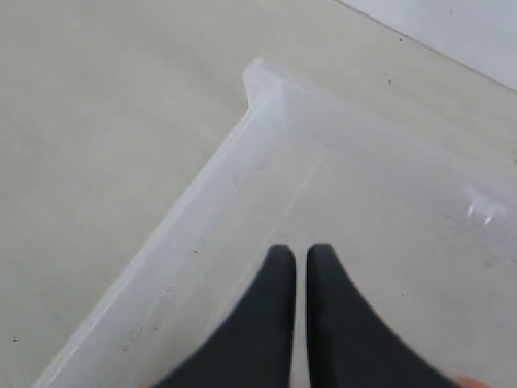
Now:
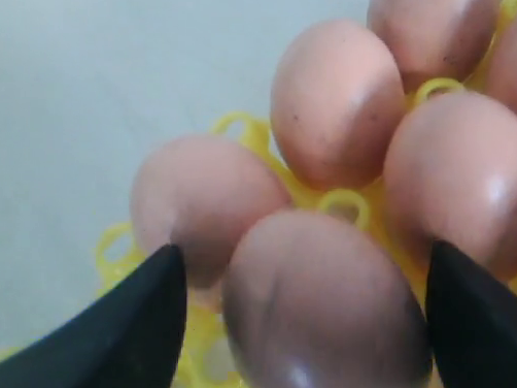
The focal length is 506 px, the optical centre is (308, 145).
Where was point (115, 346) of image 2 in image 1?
on the gripper
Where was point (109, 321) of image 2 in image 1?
on the gripper
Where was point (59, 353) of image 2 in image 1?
on the gripper
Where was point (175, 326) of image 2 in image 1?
on the gripper
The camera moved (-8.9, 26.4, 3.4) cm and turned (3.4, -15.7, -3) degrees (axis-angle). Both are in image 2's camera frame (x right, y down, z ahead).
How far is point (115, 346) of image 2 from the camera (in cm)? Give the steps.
In image 1: it moves with the camera, so can't triangulate
Depth by eye ~ 7.8 cm
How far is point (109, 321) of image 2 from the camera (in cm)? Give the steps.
In image 1: it moves with the camera, so can't triangulate
Depth by eye ~ 8.3 cm
